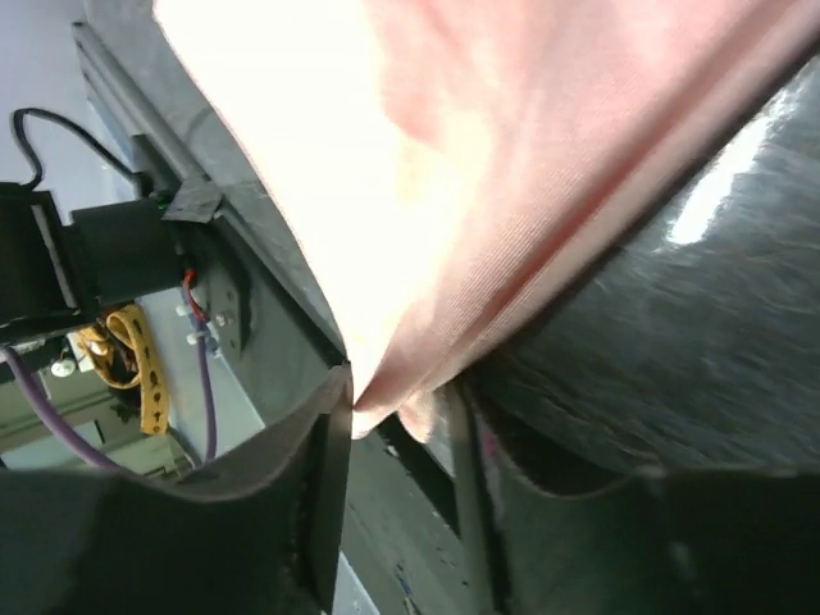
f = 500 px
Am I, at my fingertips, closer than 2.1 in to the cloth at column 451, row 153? No.
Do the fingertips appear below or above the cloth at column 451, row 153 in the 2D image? Below.
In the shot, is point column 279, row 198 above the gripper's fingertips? Yes.
